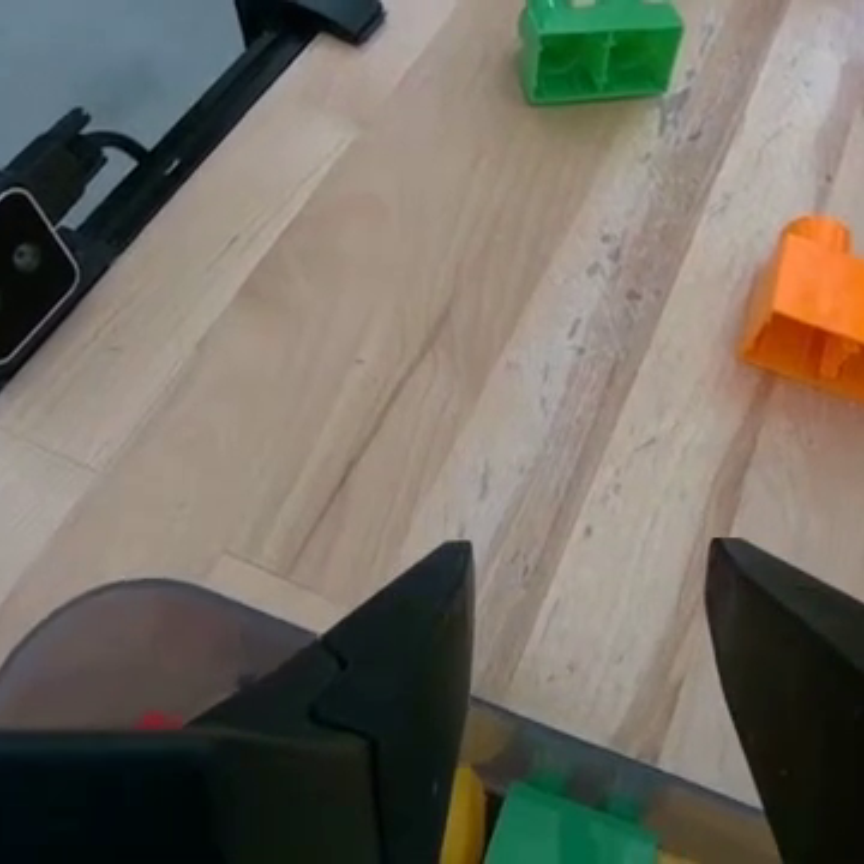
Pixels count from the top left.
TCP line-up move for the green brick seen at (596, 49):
right by 2 cm and up by 9 cm
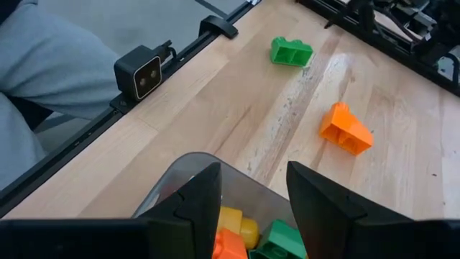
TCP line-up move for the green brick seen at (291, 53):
right by 9 cm and up by 4 cm
